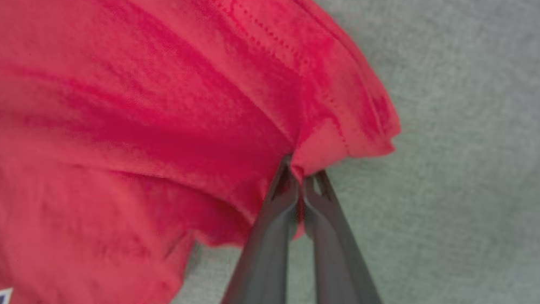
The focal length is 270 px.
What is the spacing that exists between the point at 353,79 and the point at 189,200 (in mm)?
73

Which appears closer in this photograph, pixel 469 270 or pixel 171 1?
pixel 171 1

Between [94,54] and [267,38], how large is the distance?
0.06 meters

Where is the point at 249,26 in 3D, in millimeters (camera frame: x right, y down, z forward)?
(-7, -41, 84)

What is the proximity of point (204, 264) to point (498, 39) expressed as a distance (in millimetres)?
143

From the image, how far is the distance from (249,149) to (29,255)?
0.339 feet

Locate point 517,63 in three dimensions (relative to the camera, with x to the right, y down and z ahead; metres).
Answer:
(0.093, -0.033, 0.086)

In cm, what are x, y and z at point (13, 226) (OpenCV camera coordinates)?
(-10.1, 2.9, 11.0)

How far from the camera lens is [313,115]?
86 millimetres

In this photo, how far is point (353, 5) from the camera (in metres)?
0.09

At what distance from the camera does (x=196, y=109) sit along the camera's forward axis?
0.09m

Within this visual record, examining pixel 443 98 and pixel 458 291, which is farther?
pixel 458 291

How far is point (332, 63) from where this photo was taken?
0.265 feet

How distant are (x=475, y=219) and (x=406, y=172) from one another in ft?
0.13

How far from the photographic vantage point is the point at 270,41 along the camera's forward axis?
0.08m

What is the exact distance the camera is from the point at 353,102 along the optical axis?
83 mm

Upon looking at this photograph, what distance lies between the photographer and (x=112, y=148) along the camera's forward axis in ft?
0.32

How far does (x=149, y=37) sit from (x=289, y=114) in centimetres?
5.2

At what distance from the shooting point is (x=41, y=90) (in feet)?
0.31

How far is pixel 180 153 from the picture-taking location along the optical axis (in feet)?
0.32
